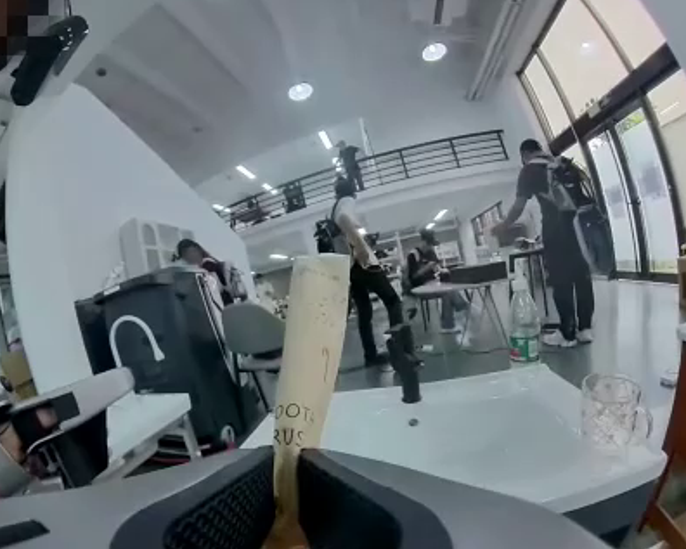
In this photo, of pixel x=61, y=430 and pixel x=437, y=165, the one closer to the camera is pixel x=61, y=430.
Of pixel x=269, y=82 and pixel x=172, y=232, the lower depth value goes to pixel x=172, y=232.
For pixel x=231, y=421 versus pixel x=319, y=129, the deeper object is pixel x=319, y=129.
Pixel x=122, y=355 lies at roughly 1.02 m from the camera.
